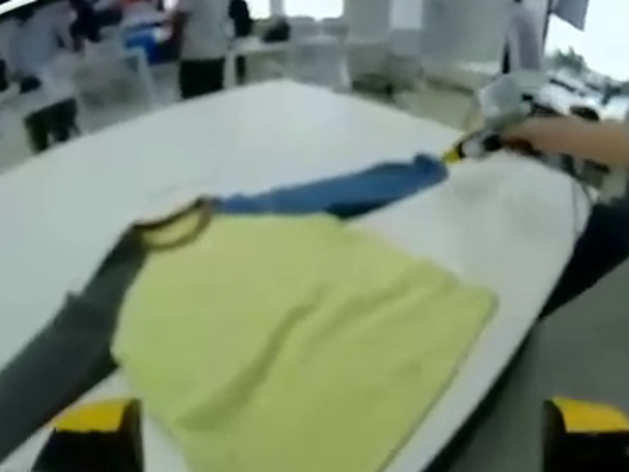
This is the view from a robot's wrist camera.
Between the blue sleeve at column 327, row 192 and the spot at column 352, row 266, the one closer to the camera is the spot at column 352, row 266.
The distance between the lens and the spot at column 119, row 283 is 1.3ft.
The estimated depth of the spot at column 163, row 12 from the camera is 14.5ft.
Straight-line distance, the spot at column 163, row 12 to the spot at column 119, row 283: 18.9ft.
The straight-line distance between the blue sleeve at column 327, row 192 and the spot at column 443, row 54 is 15.4ft.
